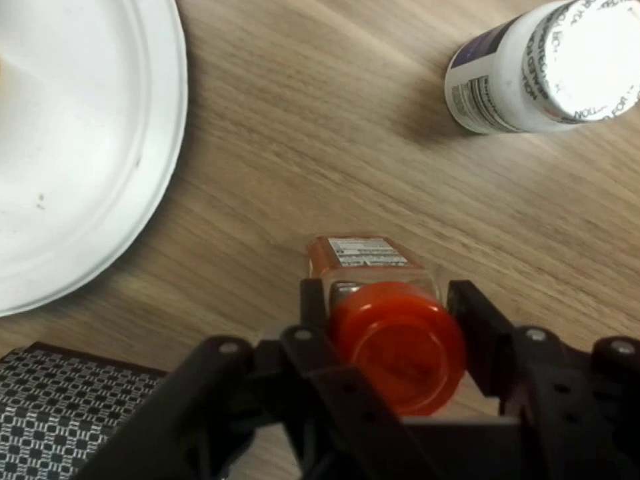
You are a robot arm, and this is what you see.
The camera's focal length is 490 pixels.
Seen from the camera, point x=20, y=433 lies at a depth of 0.195 m.
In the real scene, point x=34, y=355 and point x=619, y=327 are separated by 0.307 m, point to point.
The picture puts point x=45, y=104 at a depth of 0.224 m.
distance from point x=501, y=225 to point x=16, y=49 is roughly 0.249 m
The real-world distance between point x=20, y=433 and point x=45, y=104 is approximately 0.146 m.
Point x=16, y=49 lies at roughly 0.218 m from the camera.
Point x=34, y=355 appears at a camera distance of 0.232 m.
